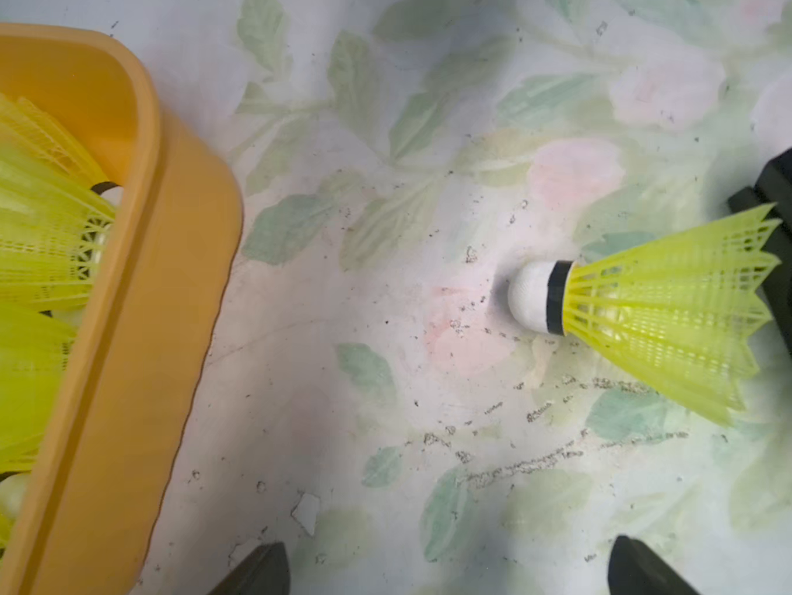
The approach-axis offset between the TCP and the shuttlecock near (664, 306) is 1.9 inches.
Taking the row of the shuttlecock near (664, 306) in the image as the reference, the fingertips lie below it.
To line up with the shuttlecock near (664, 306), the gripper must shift right.
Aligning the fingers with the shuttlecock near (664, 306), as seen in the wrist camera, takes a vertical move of 1.5 inches up.
